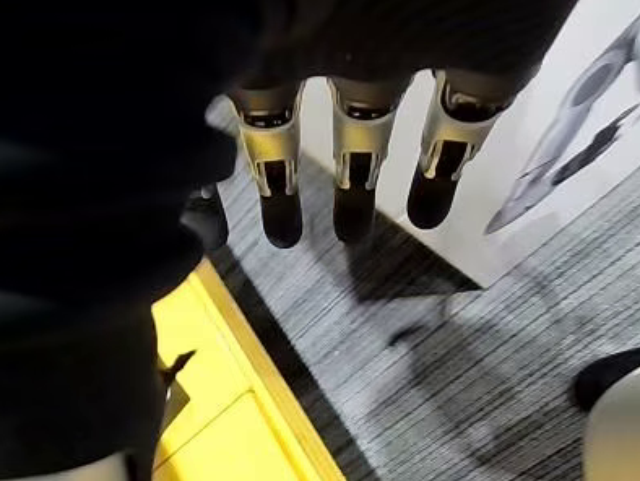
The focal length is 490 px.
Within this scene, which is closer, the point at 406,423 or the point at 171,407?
the point at 171,407

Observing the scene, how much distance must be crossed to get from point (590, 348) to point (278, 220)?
0.462m

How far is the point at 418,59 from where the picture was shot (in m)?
0.072

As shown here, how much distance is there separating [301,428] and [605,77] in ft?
1.196

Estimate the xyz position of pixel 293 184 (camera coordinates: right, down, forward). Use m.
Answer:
(-0.008, -0.016, 0.153)

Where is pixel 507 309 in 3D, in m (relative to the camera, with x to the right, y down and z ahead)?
(0.209, 0.078, 0.540)

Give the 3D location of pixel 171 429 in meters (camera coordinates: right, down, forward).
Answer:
(-0.152, 0.193, 0.474)

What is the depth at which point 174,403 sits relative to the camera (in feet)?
1.562

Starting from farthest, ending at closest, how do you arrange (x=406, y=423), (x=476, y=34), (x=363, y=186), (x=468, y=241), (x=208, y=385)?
(x=406, y=423)
(x=208, y=385)
(x=468, y=241)
(x=363, y=186)
(x=476, y=34)

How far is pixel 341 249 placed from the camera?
0.650 metres

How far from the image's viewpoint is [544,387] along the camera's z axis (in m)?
0.510

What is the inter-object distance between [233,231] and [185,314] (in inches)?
10.31

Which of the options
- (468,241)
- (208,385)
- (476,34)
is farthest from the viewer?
(208,385)

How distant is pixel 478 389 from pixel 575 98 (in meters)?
0.354

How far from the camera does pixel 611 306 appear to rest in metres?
0.493

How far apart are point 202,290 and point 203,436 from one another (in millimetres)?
147

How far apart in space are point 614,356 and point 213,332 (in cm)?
40.6

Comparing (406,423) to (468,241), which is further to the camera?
(406,423)

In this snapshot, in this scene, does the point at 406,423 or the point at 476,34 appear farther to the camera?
the point at 406,423

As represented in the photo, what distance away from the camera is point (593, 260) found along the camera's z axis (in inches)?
20.04

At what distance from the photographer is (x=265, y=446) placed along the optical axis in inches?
16.76

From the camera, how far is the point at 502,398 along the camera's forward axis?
1.735 ft

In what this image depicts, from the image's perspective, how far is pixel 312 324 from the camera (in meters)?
0.655
